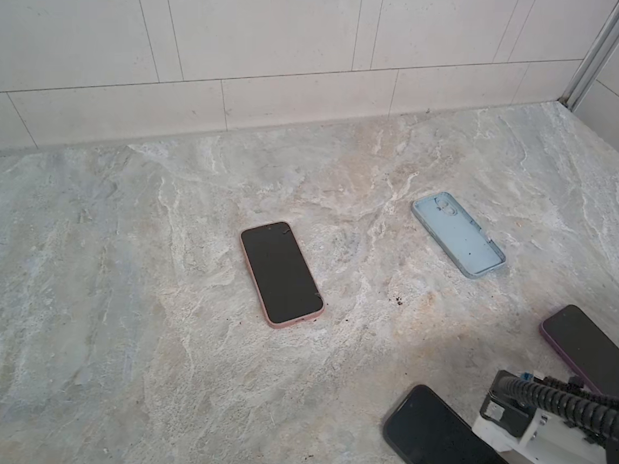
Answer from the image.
<question>If the left half of the photo were blacked out, could you still see the purple-edged phone at (x=589, y=344)?
A. no
B. yes</question>
<answer>B</answer>
<question>If one person said the black phone at (x=459, y=463) is left of the pink-edged phone at (x=281, y=274) and another said the pink-edged phone at (x=281, y=274) is left of the black phone at (x=459, y=463), which claim would be wrong, the first claim or the second claim?
A. the second claim
B. the first claim</question>
<answer>B</answer>
<question>Once the image is turned upside down by a half-turn rotation, is the purple-edged phone at (x=589, y=344) on the right or left of the black phone at (x=459, y=463)?
A. left
B. right</question>
<answer>A</answer>
<question>If the picture were flipped upside down, would the purple-edged phone at (x=589, y=344) be below the black phone at (x=459, y=463)?
A. yes
B. no</question>
<answer>A</answer>
